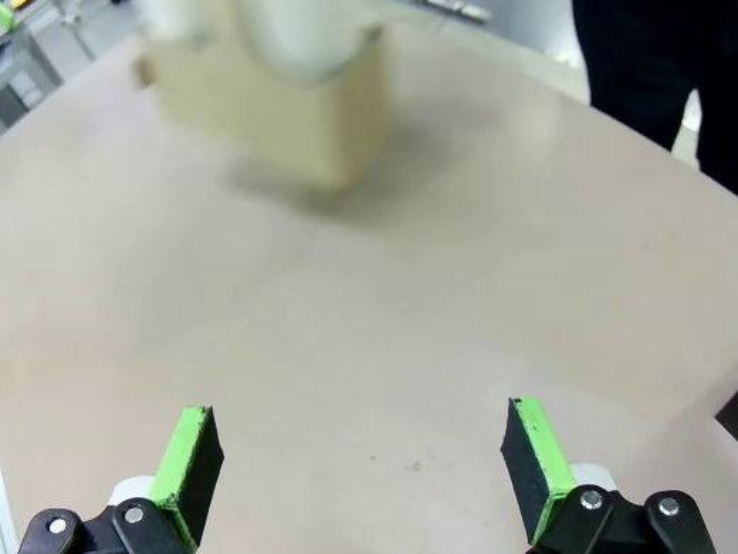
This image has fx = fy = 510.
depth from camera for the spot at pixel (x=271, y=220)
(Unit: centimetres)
42.7 centimetres or so.
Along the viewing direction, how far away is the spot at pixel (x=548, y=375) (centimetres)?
I'd estimate 29.4 centimetres.
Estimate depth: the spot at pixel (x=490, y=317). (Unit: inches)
About 12.8 inches.
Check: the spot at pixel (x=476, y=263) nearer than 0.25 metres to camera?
Nope
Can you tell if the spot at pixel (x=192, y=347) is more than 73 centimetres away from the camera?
Nope
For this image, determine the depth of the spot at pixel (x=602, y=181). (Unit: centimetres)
Its depth is about 36.3 centimetres.
